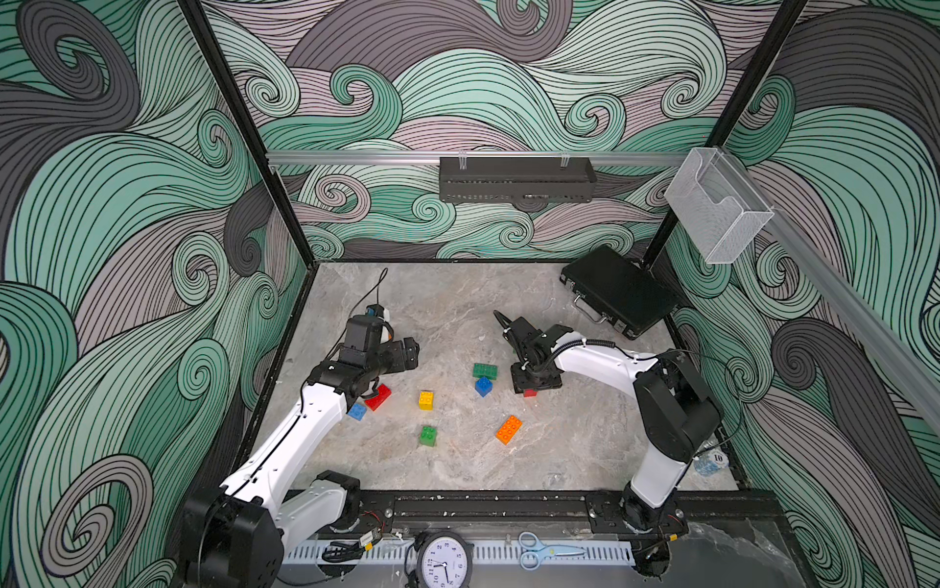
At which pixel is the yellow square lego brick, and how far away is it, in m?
(426, 399), 0.880 m
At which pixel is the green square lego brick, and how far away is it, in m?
(427, 435), 0.821 m
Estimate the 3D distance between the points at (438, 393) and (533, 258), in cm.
60.6
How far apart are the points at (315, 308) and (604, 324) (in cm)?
88.9
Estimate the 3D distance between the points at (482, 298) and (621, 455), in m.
0.563
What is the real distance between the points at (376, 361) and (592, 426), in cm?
55.7
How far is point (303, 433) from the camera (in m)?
0.482
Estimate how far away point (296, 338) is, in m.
1.040
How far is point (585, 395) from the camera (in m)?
0.925
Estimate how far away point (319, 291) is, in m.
1.155
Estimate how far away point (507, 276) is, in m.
1.205
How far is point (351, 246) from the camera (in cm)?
123.7
